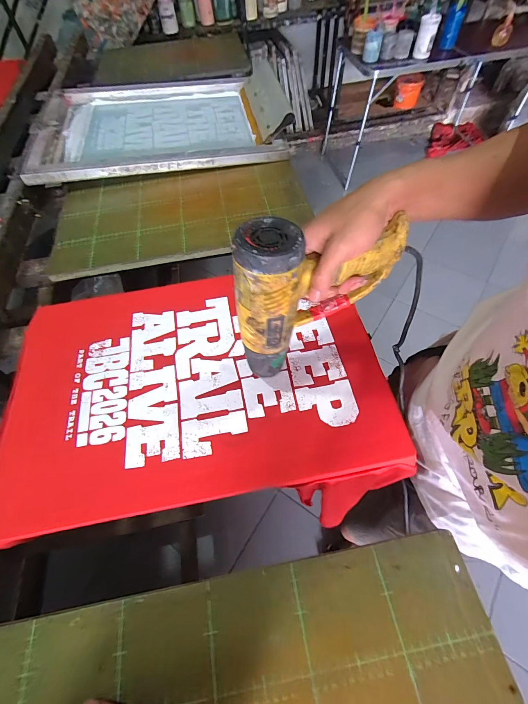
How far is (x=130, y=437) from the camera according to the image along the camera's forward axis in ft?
1.472

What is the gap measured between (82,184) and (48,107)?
1.307 ft

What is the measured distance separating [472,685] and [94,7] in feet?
8.923

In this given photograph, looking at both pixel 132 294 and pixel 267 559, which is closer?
pixel 132 294

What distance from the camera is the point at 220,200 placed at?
28.98 inches

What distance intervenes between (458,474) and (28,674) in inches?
20.80

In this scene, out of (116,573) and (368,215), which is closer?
(368,215)

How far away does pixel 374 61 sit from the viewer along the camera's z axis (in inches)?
67.07

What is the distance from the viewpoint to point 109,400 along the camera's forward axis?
48.0 cm

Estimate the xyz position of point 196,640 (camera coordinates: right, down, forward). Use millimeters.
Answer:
(-75, 321, 331)

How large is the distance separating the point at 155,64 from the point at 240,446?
1674mm

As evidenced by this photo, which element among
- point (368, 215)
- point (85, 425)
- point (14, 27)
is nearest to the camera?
point (368, 215)

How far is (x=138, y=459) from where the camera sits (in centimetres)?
43.1

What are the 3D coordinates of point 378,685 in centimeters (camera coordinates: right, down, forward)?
(11.7, 34.0, 30.4)

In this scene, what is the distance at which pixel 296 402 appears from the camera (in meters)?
0.464

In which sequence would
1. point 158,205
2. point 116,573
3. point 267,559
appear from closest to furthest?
point 158,205 → point 116,573 → point 267,559

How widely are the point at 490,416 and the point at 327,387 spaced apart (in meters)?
0.223

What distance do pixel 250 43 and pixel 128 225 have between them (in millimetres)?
2193

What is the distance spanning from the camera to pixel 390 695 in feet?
0.983

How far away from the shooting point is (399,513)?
0.541 m

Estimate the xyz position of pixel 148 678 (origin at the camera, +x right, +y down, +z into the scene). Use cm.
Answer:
(-12.4, 34.9, 31.8)

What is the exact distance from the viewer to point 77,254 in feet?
2.169

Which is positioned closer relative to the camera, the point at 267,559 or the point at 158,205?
the point at 158,205
